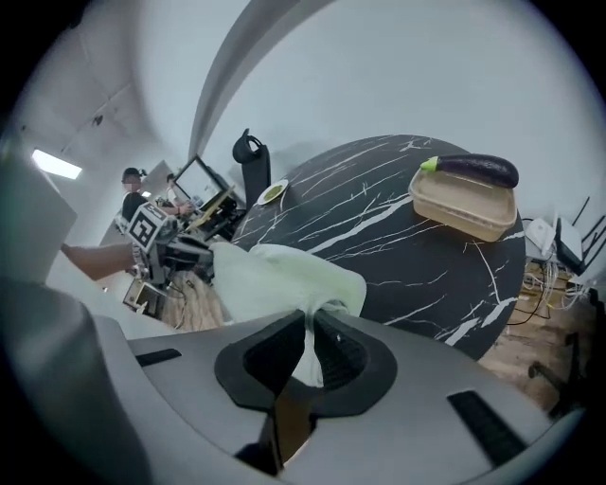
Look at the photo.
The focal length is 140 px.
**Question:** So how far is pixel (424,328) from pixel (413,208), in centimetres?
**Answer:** 19.2

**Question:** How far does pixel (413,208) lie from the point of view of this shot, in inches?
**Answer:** 8.5

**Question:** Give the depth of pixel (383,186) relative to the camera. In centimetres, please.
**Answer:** 28.8

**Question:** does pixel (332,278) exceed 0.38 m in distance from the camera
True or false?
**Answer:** False.

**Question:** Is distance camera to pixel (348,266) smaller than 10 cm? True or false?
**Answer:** False.

